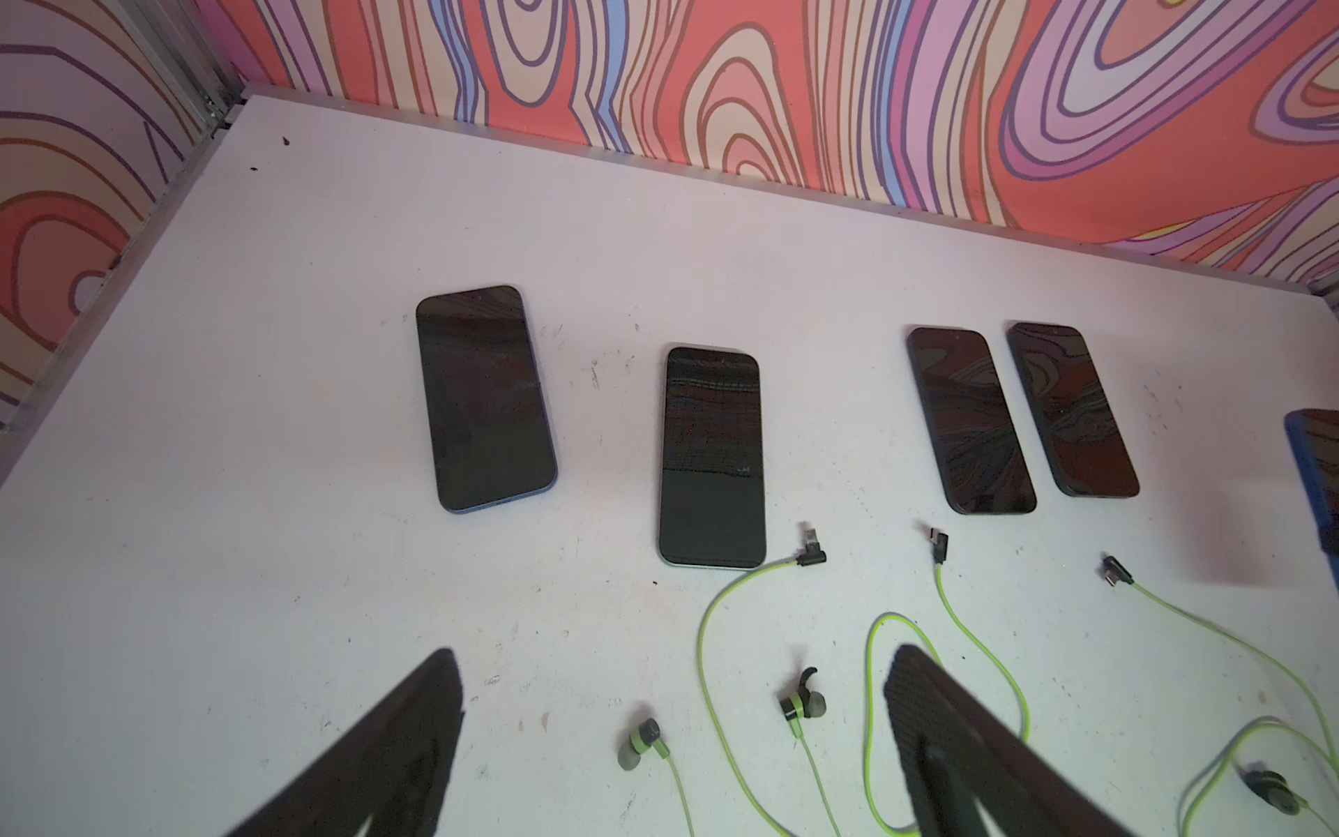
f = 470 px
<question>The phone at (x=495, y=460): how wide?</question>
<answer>~2.8 inches.</answer>
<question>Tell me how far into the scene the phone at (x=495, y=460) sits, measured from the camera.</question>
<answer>~11.6 inches.</answer>
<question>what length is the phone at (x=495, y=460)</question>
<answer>~5.8 inches.</answer>
